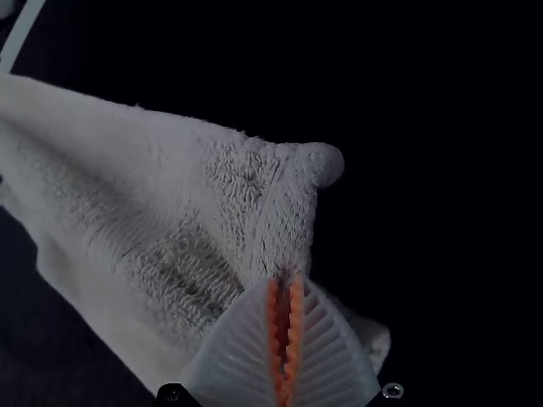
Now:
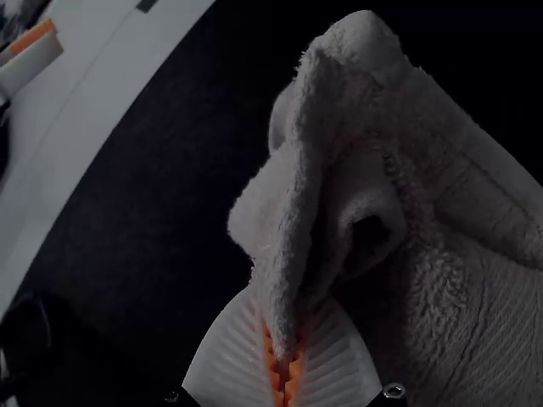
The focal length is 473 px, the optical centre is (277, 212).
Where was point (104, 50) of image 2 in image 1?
out of view
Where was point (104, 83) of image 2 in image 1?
out of view
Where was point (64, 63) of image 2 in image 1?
out of view
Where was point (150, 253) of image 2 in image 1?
out of view
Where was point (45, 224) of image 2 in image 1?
out of view
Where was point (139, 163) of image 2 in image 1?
out of view
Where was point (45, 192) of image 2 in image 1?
out of view
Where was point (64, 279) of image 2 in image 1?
out of view
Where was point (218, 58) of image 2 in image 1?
out of view
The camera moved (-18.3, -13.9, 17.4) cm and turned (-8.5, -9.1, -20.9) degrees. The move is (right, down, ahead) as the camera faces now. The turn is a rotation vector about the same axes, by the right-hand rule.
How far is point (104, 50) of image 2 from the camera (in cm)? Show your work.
Same point in image 1: out of view, so can't triangulate
Depth by eye ≈ 50.7 cm
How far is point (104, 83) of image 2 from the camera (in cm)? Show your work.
Same point in image 1: out of view, so can't triangulate
Depth by eye ≈ 46.4 cm
